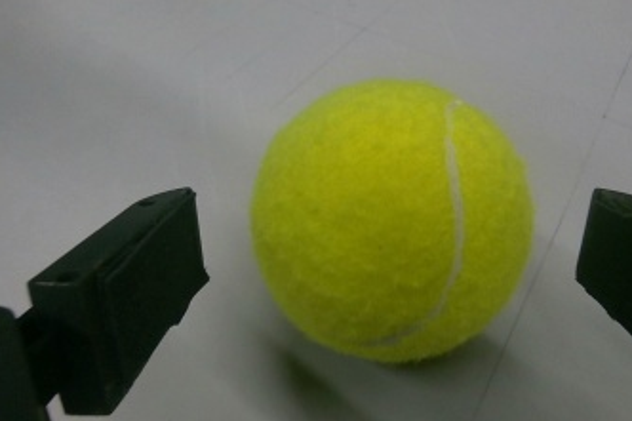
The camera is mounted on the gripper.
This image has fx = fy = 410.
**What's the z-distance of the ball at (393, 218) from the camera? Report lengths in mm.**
71 millimeters

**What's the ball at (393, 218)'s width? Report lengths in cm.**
5.7 centimeters

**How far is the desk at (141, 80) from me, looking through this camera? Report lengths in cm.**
18.6 centimeters

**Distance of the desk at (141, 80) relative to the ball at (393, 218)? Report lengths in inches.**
6.4 inches

